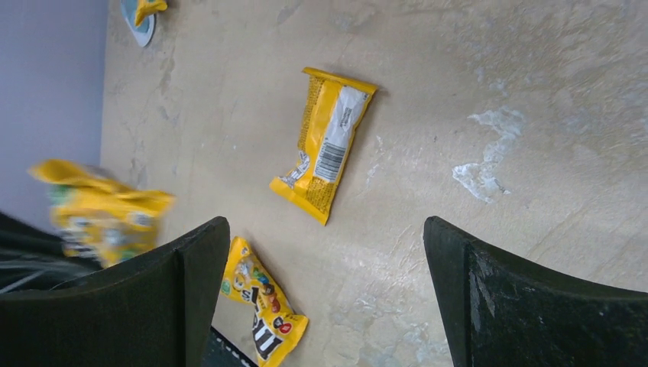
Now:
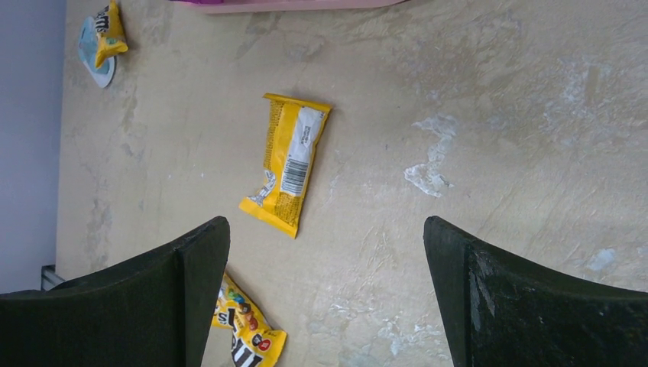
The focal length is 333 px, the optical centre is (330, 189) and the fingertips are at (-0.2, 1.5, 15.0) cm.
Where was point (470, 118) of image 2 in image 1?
[541, 116]
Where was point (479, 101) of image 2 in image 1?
[556, 96]
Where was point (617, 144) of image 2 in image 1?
out of view
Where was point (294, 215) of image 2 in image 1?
[326, 202]
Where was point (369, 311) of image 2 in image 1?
[397, 313]
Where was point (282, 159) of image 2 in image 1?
[318, 142]
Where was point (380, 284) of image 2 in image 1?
[412, 286]
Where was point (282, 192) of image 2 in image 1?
[315, 177]
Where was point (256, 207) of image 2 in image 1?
[287, 189]
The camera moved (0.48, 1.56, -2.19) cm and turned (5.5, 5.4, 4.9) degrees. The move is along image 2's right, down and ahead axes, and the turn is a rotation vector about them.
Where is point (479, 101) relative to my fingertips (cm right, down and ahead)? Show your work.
In image 1: (556, 96)
Lens distortion: small
Corrected for the turn = (556, 96) rotated by (-5.5, -5.4, -4.9) degrees = (502, 118)
Parallax in x = 502 - 479 = 23 px
Pixels from centre = 502 - 330 = 172 px
Depth = (focal length × move right - pixels from centre × move ahead) / parallax = (333 × 0.48 - 172 × (-2.19)) / 23 = (159.84 - (-376.68)) / 23 = 536.52 / 23 = 23.3 cm
Right of the camera = (x - centre x) × depth / focal length = (479 - 330) × 23.3 / 333 = 10.4 cm
Down from the camera = (y - centre y) × depth / focal length = (101 - 189) × 23.3 / 333 = -6.2 cm
Offset = (right, down, depth) - fingertips = (10.4, -6.2, 23.3) - (-0.2, 1.5, 15.0) = (10.6, -7.7, 8.3) cm
Between the fingers? no
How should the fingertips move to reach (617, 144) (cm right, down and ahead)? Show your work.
In image 1: out of view, so can't triangulate
Estimated depth ≈ 18.3 cm
Right of the camera ≈ 16.0 cm
Down from the camera ≈ -2.5 cm
Offset = (right, down, depth) - fingertips = (16.0, -2.5, 18.3) - (-0.2, 1.5, 15.0) = (16.2, -4.0, 3.3) cm
Between the fingers? no
